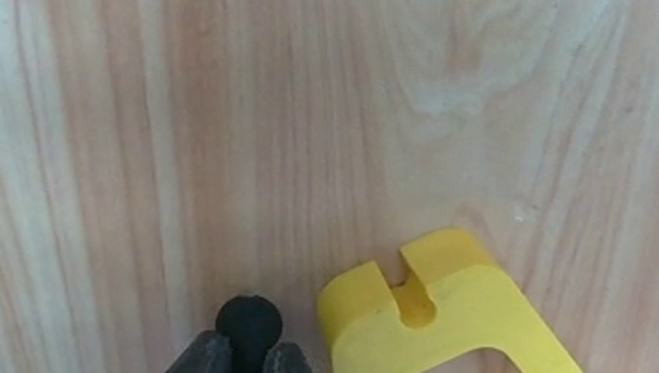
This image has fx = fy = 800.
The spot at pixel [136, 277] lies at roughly 5.8 inches from the camera.
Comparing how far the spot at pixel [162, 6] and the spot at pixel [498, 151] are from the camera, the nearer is the spot at pixel [162, 6].
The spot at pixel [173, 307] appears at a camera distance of 6.0 inches.
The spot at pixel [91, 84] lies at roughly 5.2 inches from the camera.
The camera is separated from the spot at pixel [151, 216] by 5.6 inches.
